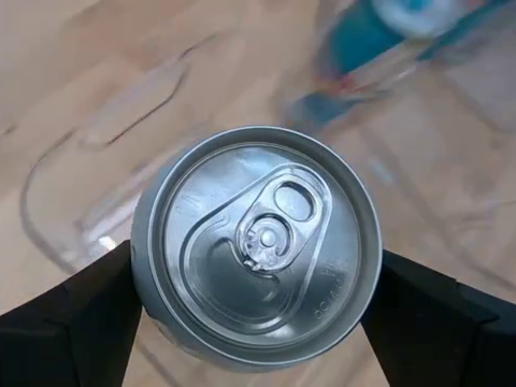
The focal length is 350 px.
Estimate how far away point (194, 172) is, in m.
0.09
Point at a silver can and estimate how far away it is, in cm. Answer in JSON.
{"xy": [256, 241], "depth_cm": 8.3}
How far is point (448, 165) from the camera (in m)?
0.36
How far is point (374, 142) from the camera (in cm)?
34.0
